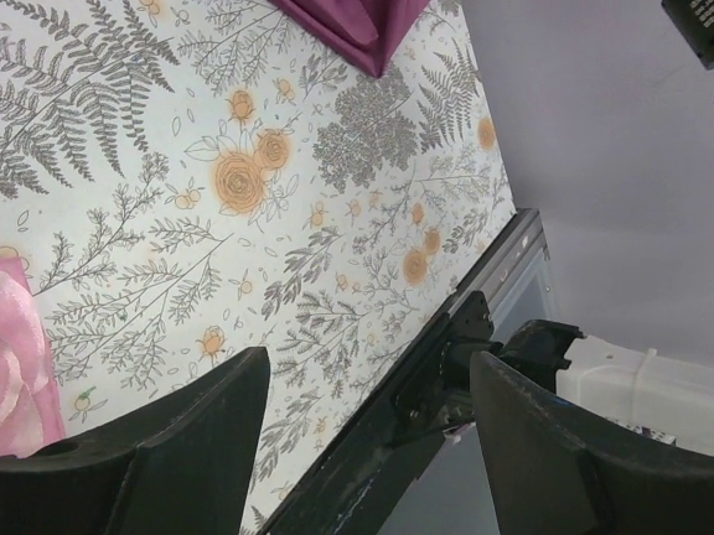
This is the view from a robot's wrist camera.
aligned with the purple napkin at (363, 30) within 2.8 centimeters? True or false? false
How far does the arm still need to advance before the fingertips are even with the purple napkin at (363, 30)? 36.2 centimeters
